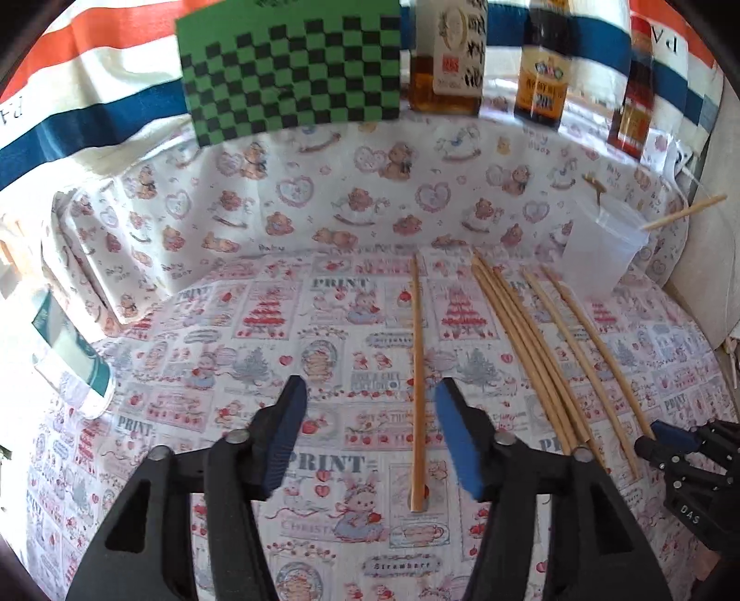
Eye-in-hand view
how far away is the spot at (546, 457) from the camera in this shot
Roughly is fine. 0.07 m
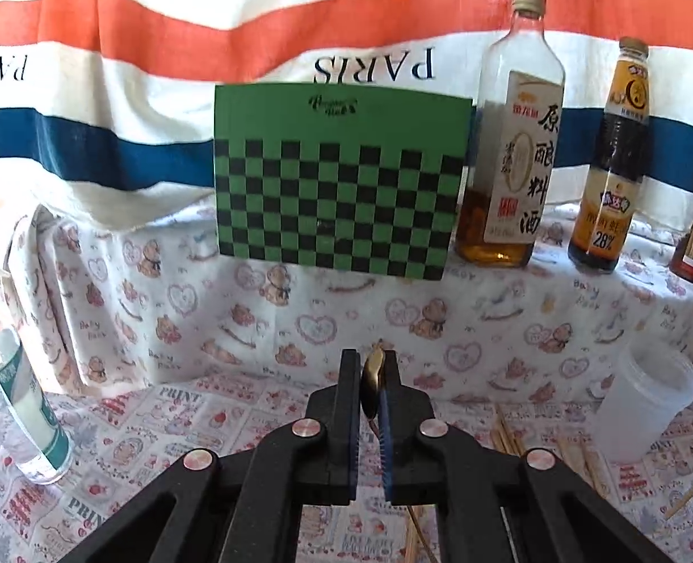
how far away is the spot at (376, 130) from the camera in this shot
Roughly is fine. 0.20 m
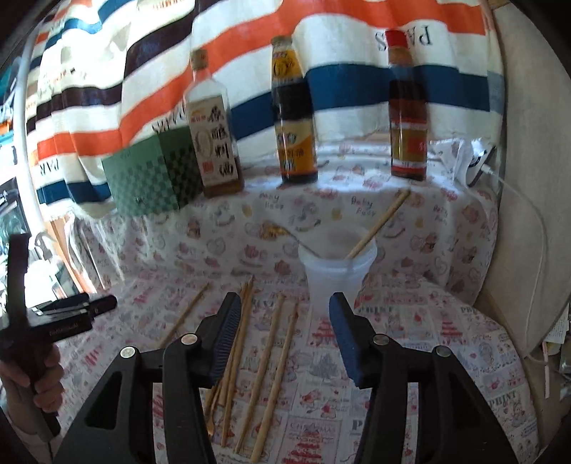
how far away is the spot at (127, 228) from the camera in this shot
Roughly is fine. 0.38 m
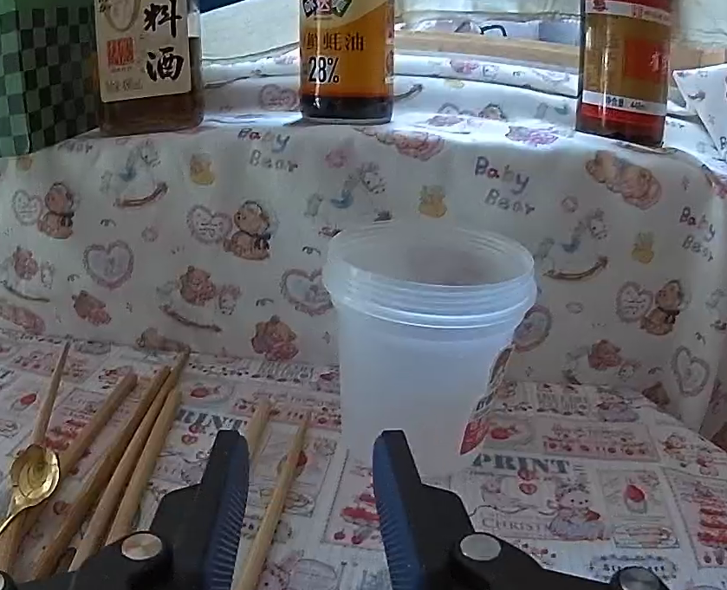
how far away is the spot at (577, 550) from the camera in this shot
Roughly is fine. 0.20 m
